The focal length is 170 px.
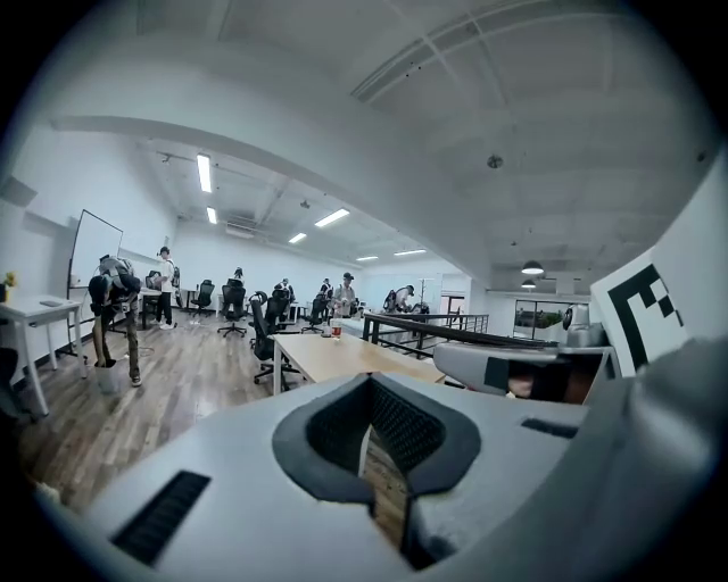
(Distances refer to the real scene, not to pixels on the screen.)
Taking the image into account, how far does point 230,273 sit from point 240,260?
54.4 cm

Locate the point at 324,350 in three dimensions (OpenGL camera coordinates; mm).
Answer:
(-313, -465, -1223)

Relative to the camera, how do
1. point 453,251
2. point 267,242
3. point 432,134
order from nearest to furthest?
point 432,134, point 453,251, point 267,242

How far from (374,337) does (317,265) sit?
5438 mm

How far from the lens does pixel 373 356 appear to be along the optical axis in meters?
1.241

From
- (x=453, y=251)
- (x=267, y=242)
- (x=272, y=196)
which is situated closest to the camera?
(x=453, y=251)

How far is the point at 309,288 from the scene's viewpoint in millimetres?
6331

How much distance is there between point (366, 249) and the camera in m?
6.390

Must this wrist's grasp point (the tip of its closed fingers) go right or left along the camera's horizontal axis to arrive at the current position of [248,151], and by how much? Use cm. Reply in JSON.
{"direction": "left", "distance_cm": 90.0}

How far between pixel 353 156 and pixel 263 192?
3.274 metres

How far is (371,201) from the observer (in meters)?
1.702

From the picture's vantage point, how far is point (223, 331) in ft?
10.614

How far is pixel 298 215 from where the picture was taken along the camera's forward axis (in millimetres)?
4632

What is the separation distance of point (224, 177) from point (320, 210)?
2477 mm

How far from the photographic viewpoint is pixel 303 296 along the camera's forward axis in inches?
242.21

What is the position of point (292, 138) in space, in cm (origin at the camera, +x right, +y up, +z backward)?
(-59.0, 120.8, -105.1)

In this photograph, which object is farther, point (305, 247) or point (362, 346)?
point (305, 247)

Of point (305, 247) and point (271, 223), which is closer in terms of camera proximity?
point (271, 223)

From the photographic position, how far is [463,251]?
3579 millimetres

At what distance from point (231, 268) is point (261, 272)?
39.88 inches

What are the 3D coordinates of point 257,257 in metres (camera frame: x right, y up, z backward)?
(-3.806, 1.089, -5.375)

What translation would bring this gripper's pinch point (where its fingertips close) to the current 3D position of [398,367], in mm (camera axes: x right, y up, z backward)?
(199, -462, -937)

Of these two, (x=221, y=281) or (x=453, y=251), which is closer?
(x=453, y=251)

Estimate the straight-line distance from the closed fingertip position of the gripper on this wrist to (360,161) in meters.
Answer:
1.911

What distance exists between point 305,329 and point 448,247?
4.037 metres

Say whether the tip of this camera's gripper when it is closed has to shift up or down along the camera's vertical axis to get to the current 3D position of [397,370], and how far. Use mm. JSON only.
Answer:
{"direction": "down", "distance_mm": 455}

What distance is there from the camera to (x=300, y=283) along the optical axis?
6.189 m
